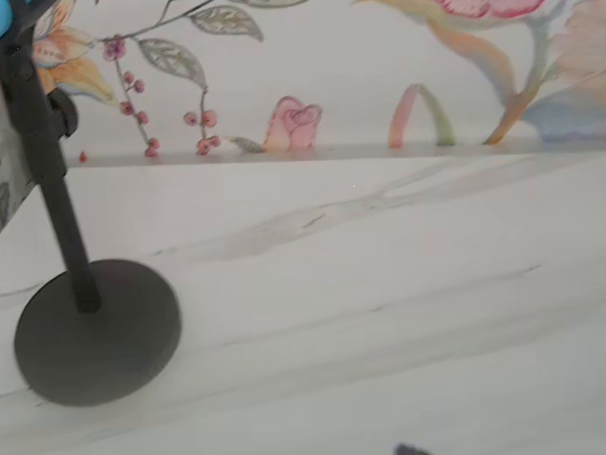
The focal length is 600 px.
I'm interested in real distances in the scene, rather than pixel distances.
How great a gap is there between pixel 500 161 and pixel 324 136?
0.14m

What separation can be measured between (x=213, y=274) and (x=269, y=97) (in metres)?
0.20

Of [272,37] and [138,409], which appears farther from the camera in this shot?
[272,37]

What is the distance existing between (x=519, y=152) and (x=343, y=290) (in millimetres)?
238

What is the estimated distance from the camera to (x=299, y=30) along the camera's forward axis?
0.53 meters

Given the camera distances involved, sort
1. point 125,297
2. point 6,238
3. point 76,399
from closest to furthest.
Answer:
1. point 76,399
2. point 125,297
3. point 6,238

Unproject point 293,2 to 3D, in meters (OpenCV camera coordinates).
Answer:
(-0.009, -0.178, 0.514)

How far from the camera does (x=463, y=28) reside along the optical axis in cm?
52.3

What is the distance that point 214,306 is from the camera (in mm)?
409

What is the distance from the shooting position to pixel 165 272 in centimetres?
43.9

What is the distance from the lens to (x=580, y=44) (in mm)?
526

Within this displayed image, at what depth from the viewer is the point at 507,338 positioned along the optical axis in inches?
15.21

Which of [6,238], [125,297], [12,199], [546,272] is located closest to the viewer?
[125,297]

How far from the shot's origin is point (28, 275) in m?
0.44

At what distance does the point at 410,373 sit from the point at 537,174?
20.5 cm

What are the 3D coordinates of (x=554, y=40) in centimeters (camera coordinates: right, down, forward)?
(17.9, -13.6, 52.6)

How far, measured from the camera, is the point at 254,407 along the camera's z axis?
1.147 feet

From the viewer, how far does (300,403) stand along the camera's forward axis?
351mm

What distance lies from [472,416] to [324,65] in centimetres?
29.9

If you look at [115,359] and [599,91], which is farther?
[599,91]

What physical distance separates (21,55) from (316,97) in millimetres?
322

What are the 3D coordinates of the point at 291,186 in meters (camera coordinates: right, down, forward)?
(-0.013, -0.032, 0.515)

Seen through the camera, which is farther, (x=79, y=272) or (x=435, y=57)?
(x=435, y=57)
